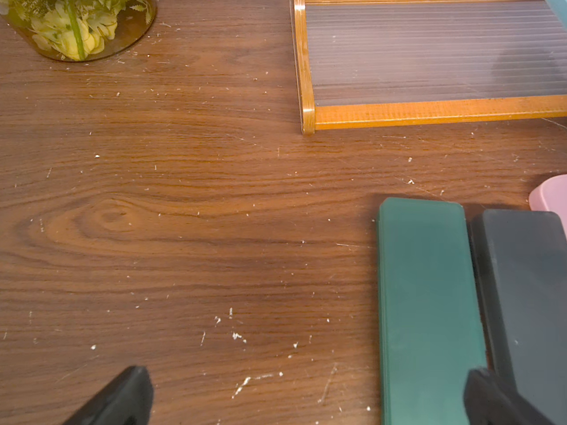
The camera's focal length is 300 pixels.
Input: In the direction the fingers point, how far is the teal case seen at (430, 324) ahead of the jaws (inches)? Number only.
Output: 3.6
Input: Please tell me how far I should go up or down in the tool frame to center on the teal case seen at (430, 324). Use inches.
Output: down: 3.2
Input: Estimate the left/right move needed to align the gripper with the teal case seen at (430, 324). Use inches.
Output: right: 3.2
